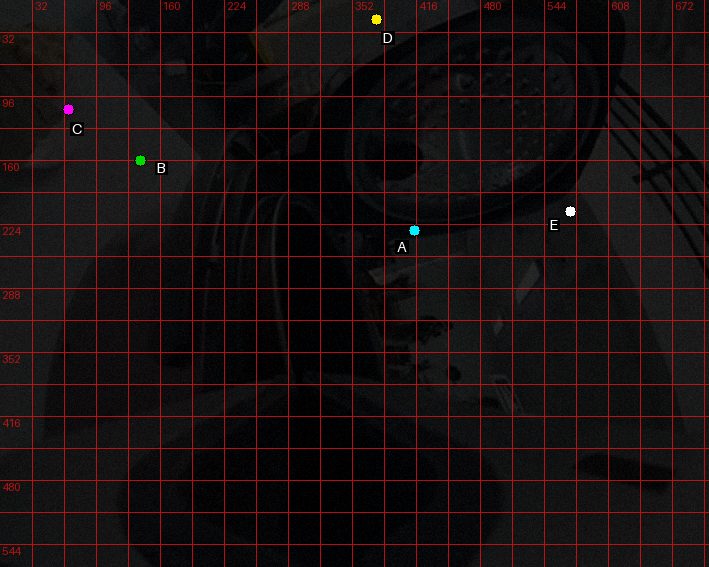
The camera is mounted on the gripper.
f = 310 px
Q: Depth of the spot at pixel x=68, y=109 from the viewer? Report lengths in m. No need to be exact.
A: 0.19 metres
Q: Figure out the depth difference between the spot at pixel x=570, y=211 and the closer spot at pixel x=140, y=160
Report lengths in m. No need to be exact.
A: 2.34 metres
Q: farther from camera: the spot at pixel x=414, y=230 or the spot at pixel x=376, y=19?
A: the spot at pixel x=376, y=19
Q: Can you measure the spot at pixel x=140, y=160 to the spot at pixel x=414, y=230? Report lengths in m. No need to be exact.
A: 0.34 metres
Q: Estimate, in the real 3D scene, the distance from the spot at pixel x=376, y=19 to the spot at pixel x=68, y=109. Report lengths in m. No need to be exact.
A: 2.74 metres
